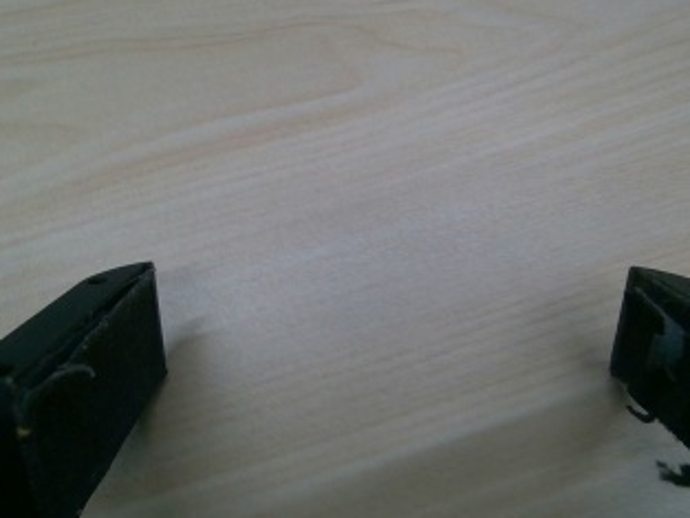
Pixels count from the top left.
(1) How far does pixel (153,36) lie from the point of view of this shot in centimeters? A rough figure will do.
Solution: 14
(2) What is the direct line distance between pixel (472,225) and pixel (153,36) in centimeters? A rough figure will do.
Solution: 11
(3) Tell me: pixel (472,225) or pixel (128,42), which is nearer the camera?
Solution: pixel (472,225)
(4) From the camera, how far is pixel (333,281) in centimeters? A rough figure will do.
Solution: 11
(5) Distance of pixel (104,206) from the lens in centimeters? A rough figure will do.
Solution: 12
